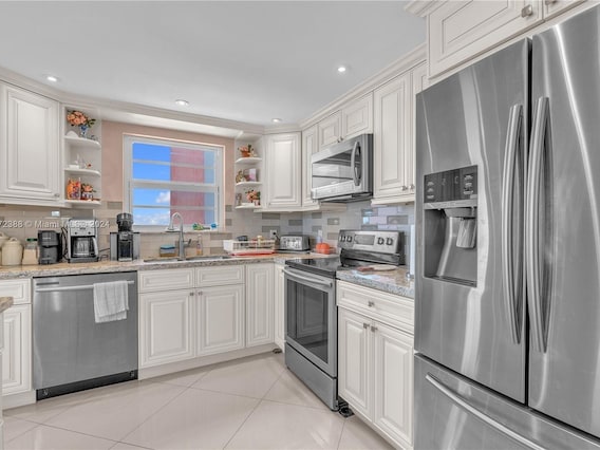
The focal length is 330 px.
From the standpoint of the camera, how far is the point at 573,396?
858 millimetres

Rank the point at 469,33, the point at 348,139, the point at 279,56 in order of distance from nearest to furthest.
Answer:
the point at 469,33, the point at 279,56, the point at 348,139

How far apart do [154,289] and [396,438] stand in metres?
2.05

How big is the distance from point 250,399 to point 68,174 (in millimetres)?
2513

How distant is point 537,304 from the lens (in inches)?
35.9

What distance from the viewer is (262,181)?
11.9 ft

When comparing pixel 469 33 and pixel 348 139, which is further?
pixel 348 139

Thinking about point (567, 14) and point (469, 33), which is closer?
point (567, 14)

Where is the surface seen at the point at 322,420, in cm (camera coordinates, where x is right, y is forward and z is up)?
(15, 206, -124)

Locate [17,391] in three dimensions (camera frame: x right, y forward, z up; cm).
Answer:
(-190, 228, -112)

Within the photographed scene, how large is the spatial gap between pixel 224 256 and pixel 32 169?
5.48ft

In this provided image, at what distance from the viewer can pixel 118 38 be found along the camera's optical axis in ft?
6.39

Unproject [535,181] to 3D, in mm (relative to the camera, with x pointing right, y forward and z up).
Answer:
(676, 910, 126)

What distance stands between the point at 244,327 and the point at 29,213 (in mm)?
2075

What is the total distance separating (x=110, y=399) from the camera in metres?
2.39

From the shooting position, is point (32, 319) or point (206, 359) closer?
point (32, 319)

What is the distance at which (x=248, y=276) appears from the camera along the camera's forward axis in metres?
3.07

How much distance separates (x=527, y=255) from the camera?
93cm

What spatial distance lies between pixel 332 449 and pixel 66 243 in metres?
2.68

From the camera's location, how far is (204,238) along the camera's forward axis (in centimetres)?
360

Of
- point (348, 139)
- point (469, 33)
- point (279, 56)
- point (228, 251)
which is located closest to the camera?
point (469, 33)

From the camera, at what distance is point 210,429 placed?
2.01m

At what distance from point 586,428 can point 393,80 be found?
207 centimetres
